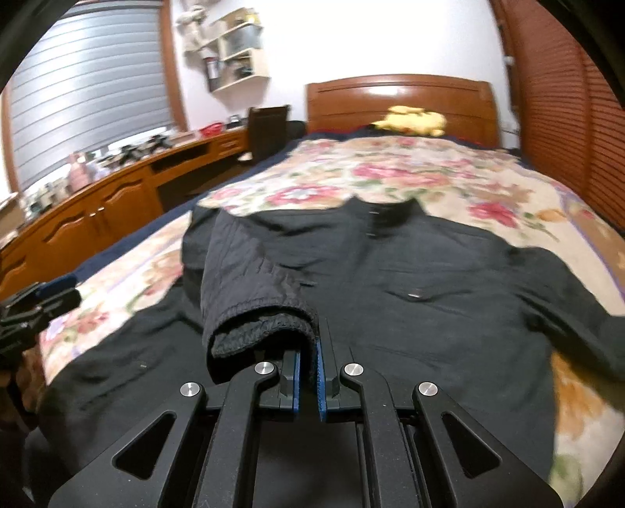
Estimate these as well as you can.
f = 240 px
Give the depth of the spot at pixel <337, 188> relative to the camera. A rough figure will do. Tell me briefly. 68 cm from the camera.
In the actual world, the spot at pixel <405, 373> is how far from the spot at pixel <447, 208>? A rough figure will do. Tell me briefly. ~42 cm
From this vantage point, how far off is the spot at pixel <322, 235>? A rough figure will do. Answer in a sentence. It's about 42 cm away.
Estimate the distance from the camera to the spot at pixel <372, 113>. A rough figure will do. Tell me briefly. Around 144 cm.
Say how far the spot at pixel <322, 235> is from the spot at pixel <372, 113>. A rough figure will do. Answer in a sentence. I'd say 149 cm.
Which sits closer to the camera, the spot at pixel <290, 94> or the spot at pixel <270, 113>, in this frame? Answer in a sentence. It's the spot at pixel <270, 113>.
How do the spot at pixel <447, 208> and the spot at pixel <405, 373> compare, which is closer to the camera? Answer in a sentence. The spot at pixel <405, 373> is nearer the lens.
